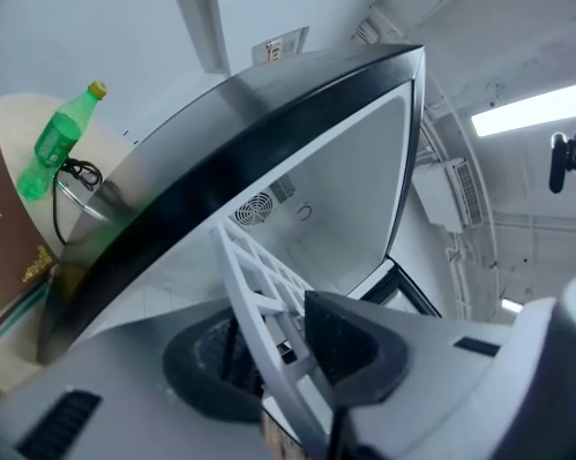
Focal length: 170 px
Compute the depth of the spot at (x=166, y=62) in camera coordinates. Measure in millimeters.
670 mm
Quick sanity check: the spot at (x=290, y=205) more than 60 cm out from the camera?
no
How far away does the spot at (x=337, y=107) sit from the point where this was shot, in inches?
2.8 in
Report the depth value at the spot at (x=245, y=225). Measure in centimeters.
36.2 cm
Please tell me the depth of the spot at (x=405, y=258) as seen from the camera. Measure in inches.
91.1 in
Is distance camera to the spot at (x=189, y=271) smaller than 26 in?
yes
